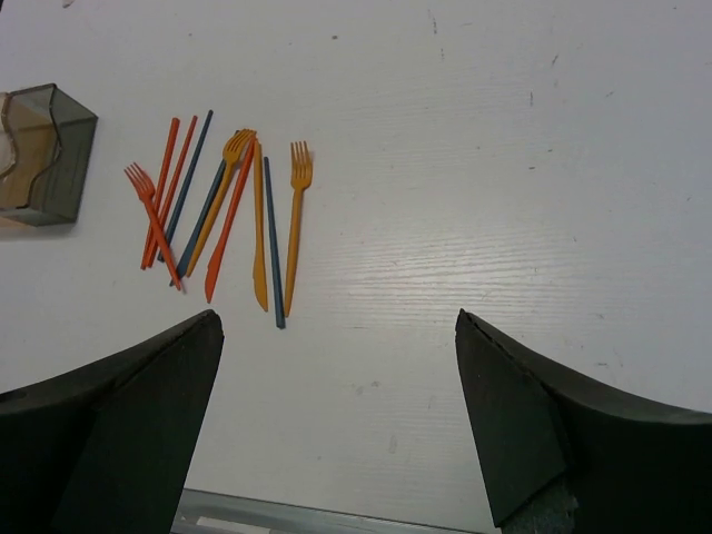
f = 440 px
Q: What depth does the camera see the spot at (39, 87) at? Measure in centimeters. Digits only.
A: 51.4
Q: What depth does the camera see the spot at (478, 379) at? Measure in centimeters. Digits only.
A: 12.2
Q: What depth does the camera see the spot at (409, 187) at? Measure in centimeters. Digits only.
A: 41.2
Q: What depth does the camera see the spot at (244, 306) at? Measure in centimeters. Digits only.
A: 43.9
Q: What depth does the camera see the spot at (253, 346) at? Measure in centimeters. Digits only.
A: 42.6
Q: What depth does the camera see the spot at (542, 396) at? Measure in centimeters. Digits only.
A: 8.1
